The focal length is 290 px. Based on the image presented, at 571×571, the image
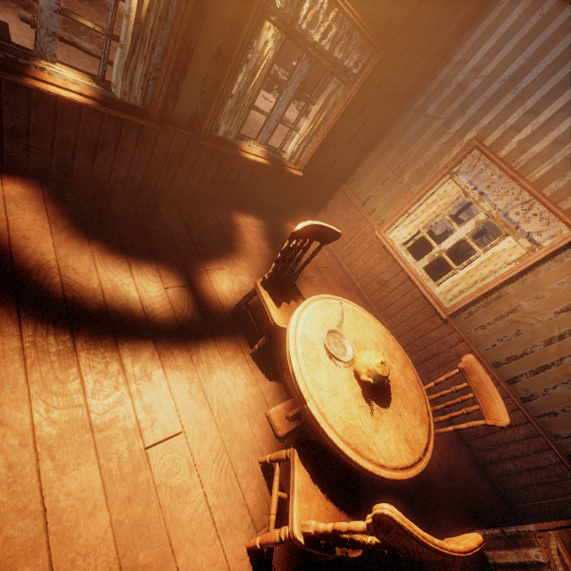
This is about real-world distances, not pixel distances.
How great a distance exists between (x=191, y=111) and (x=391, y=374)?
3.02m

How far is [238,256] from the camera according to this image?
3.47m

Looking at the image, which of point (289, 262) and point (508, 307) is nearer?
point (289, 262)

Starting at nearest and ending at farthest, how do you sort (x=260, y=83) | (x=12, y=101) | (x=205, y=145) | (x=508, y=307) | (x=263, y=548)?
(x=263, y=548), (x=12, y=101), (x=260, y=83), (x=205, y=145), (x=508, y=307)

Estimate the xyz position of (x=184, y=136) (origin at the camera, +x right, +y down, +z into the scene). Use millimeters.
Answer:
(-1022, -1508, 2881)

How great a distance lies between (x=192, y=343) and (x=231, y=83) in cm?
240

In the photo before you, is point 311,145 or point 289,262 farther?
point 311,145

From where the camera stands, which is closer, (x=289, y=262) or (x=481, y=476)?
(x=289, y=262)

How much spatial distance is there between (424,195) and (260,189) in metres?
2.27

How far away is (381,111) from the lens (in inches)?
155

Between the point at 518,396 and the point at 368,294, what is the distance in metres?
2.23

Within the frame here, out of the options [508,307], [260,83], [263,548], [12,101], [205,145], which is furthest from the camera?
[508,307]

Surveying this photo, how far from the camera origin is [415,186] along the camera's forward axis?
4.07 m

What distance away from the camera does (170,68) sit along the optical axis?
2.32m

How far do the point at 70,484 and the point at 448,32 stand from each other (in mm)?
5456

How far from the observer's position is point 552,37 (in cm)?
303

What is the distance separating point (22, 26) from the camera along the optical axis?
5.70 m

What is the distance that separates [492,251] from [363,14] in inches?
114

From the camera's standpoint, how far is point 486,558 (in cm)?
266

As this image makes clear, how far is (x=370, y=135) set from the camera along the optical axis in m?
4.24

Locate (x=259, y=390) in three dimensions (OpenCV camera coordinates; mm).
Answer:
(-229, 914, 2488)

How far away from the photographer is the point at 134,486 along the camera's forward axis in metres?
1.64

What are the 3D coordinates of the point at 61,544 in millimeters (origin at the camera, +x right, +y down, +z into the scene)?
(-1069, 1235, 1360)
